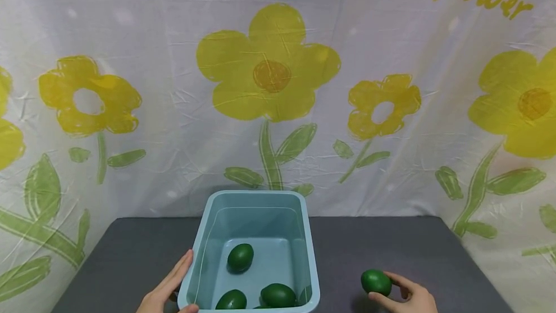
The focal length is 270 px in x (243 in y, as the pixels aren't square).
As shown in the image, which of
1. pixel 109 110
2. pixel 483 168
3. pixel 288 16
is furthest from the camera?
pixel 483 168

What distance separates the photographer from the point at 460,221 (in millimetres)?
757

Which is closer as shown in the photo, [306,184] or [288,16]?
[288,16]

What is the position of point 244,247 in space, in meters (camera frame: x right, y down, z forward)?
(-0.083, 0.249, 0.665)

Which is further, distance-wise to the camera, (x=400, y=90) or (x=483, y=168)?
(x=483, y=168)

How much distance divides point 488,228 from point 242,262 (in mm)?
622

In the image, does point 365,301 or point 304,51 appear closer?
point 304,51

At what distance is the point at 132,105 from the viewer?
0.574m

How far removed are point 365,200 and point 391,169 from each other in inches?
5.39

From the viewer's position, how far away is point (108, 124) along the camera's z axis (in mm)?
594

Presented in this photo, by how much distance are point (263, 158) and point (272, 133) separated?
0.085 m

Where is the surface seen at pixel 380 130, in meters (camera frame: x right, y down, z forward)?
(0.250, -0.071, 0.648)

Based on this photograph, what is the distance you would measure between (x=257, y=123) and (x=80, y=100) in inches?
13.69

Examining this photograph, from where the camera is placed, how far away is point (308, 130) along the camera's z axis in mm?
647

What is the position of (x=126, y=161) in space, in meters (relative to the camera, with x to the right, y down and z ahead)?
(-0.363, 0.013, 0.668)

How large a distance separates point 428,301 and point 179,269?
0.444 meters

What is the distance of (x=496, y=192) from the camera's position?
64.1 cm

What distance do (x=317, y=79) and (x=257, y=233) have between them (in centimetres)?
46.8

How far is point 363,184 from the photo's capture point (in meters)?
0.763

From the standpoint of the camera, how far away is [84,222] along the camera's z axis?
63.6 cm

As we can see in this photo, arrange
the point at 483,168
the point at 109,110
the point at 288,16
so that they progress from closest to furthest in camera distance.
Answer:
1. the point at 288,16
2. the point at 109,110
3. the point at 483,168

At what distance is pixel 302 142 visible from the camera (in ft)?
2.218

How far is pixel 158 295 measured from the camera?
1.421 feet
